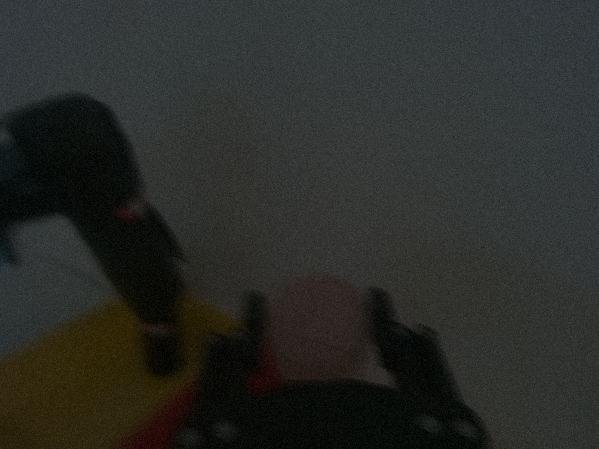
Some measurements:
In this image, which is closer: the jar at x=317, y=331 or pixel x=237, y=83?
The jar at x=317, y=331
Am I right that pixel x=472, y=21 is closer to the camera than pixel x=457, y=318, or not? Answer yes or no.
Yes
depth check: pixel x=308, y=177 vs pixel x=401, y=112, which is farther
Pixel x=308, y=177
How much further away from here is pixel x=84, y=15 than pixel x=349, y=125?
About 5.3 in
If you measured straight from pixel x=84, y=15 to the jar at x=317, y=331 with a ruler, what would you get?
About 18.5 in
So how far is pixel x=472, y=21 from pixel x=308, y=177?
About 6.6 in
